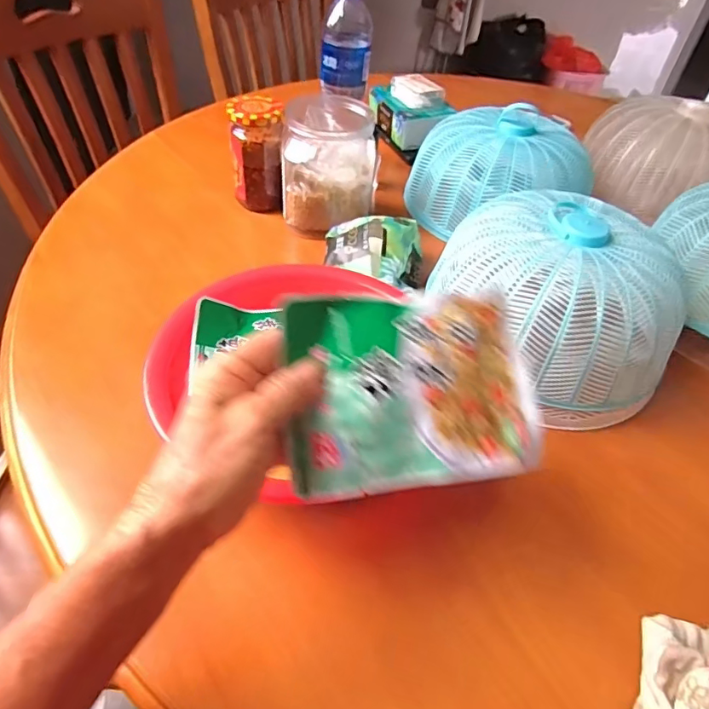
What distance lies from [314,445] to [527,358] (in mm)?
226

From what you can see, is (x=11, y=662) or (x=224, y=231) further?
(x=224, y=231)

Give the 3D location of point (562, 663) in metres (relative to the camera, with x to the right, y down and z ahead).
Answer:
(0.135, 0.201, 0.336)

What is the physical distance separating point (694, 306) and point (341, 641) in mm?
459

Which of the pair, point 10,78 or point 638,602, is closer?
point 638,602

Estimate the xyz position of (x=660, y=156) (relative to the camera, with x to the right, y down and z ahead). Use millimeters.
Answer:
(386, -250, 652)

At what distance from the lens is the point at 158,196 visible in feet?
2.23

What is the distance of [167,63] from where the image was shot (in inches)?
40.51

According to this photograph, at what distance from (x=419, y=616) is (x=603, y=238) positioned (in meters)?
0.34

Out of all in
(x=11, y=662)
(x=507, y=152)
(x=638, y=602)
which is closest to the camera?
(x=11, y=662)

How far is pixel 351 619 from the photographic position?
13.44 inches

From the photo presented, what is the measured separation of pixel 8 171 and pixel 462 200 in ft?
2.62

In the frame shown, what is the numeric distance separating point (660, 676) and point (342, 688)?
0.19m

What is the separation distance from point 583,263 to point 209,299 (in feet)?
1.03

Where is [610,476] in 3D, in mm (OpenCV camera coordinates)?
(213, 102, 431)

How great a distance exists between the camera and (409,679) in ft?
1.05

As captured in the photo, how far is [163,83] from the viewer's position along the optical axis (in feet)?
3.42

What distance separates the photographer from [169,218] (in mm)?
648

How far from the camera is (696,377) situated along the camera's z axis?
0.52m

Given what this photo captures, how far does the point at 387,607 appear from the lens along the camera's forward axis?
349mm

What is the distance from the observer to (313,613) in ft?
1.12

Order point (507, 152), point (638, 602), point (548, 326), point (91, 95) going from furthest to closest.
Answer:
point (91, 95) → point (507, 152) → point (548, 326) → point (638, 602)
